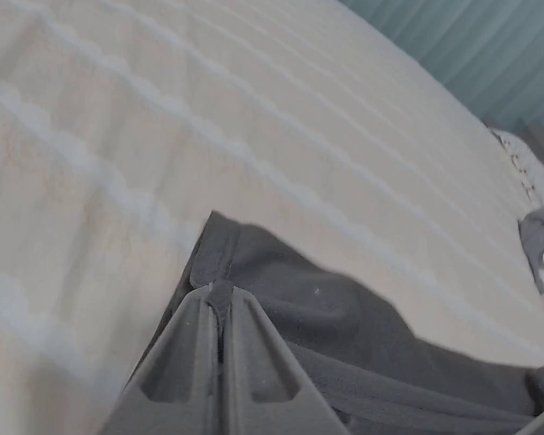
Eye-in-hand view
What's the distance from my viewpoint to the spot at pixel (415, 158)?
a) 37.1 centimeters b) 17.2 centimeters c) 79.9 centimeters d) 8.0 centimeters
a)

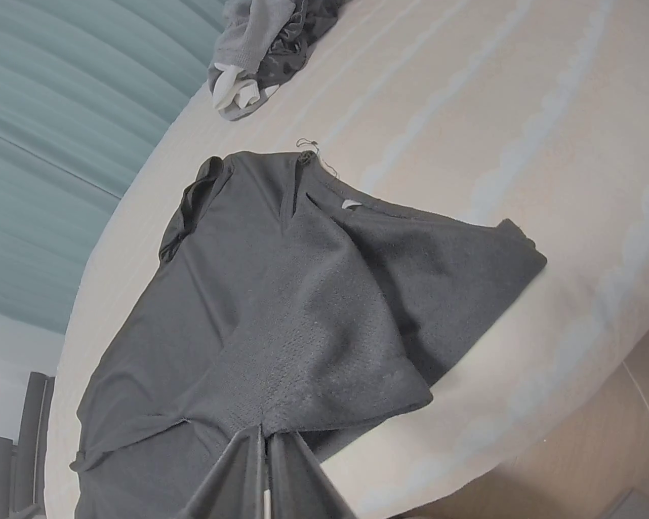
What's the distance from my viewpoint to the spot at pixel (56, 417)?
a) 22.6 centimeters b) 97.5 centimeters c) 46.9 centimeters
c)

